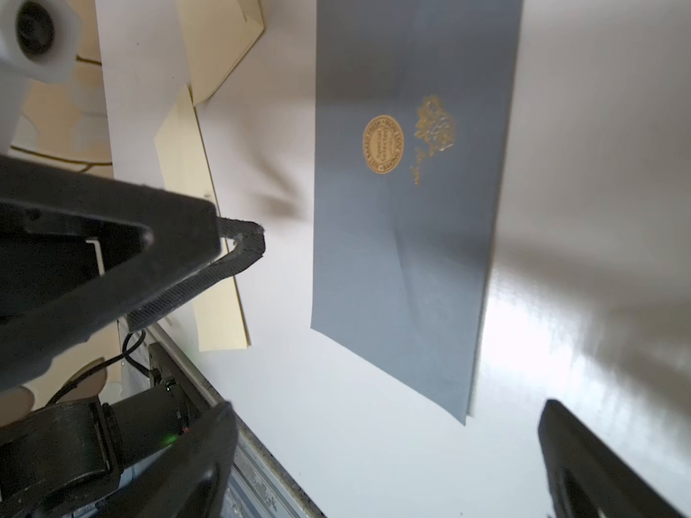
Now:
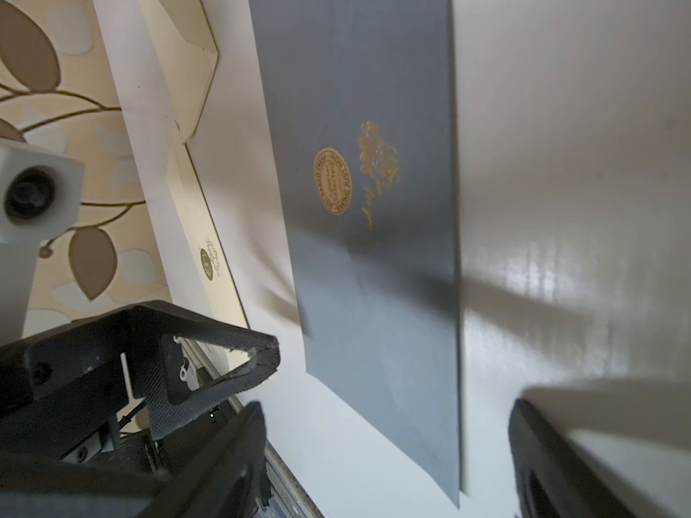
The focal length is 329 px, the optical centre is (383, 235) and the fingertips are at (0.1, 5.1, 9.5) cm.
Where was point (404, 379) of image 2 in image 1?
[423, 317]
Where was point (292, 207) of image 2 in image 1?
[330, 164]
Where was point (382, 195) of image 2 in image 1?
[433, 156]
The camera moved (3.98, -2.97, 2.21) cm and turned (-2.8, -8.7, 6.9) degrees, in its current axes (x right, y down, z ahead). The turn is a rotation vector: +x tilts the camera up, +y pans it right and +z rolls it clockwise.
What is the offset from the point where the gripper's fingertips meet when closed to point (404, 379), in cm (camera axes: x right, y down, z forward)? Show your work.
Match in image 1: (423, 317)
Lens distortion: small
Corrected for the turn = (423, 317) rotated by (2.8, 8.7, -6.9) degrees = (483, 294)
Disparity in y = 294 - 379 = -85 px
Pixels from centre = 294 - 235 = 59 px
Depth = (focal length · move down - pixels from centre · move ahead) / disparity = (329 · (-2.97) - 59 · 2.21) / (-85) = (-977.13 - 130.39) / (-85) = -1107.52 / (-85) = 13.0 cm
Right of the camera ≈ 0.9 cm
Down from the camera ≈ 5.4 cm
Offset = (right, down, depth) - fingertips = (0.9, 5.4, 13.0) - (0.1, 5.1, 9.5) = (0.8, 0.3, 3.5) cm
If I closed now, would that point be between the fingertips? no
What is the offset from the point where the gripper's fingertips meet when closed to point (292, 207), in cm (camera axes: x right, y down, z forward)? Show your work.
Match in image 1: (330, 164)
Lens distortion: small
Corrected for the turn = (330, 164) rotated by (2.8, 8.7, -6.9) degrees = (371, 152)
Disparity in x = 371 - 292 = 79 px
Pixels from centre = 371 - 383 = -12 px
Depth = (focal length · move right - pixels from centre · move ahead) / disparity = (329 · 3.98 - (-12) · 2.21) / 79 = (1309.42 - (-26.52)) / 79 = 1335.94 / 79 = 16.9 cm
Right of the camera = (x - centre x) · depth / focal length = (292 - 383) · 16.9 / 329 = -4.7 cm
Down from the camera = (y - centre y) · depth / focal length = (207 - 235) · 16.9 / 329 = -1.4 cm
Offset = (right, down, depth) - fingertips = (-4.7, -1.4, 16.9) - (0.1, 5.1, 9.5) = (-4.8, -6.5, 7.4) cm
If I closed now, would that point be between the fingertips? no
